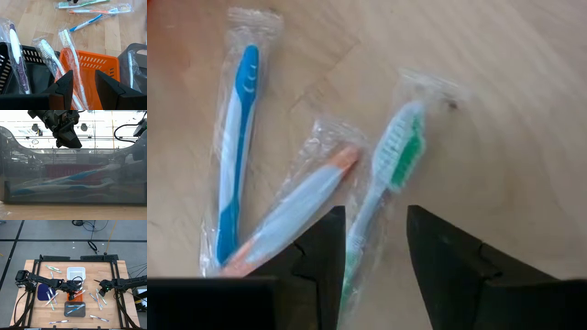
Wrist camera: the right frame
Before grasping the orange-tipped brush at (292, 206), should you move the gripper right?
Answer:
Nope
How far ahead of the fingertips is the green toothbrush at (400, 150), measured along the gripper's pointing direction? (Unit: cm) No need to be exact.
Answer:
1 cm
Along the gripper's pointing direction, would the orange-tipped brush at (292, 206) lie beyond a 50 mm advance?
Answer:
Nope
